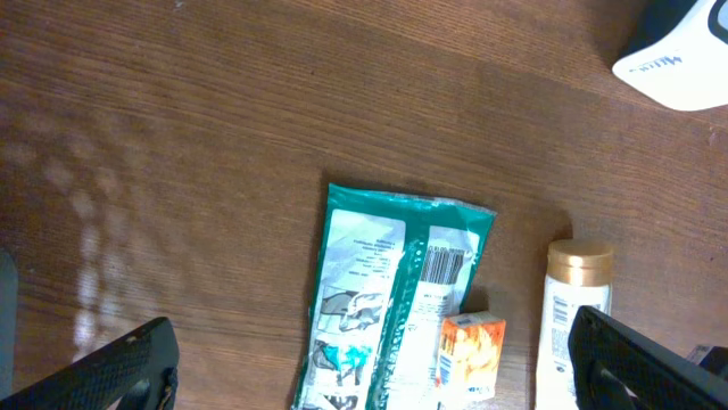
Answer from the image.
Tell me how far into the scene point (196, 172) sits, measured from the camera.
about 28.6 centimetres
Between point (196, 172) and point (484, 298), how far is it?
about 26.8 centimetres
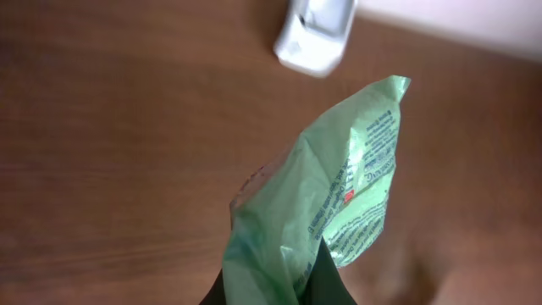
Tell me how far into the scene point (285, 194) sits, measured from the camera.
about 7.8 centimetres
Between point (308, 39) and point (174, 145), how far is it?
about 23.8 centimetres
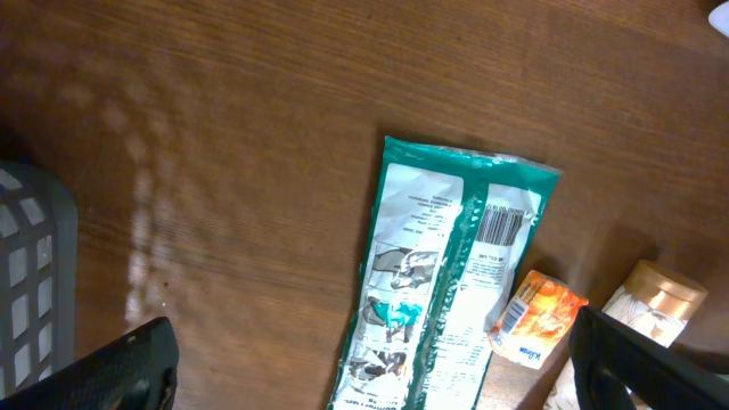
Tell me how far into the scene point (532, 288) sits, measured from the camera.
about 29.6 centimetres
Between point (262, 202) and point (410, 91), how far is it?
about 14.3 centimetres
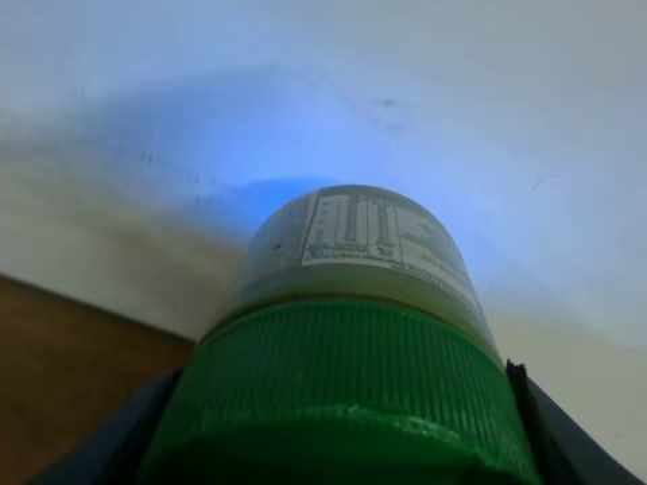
Tell me how far into the scene point (396, 28) sits, measured from the camera.
about 12.8 centimetres
Between point (436, 210) and point (219, 406), how far is it?
about 12.9 centimetres
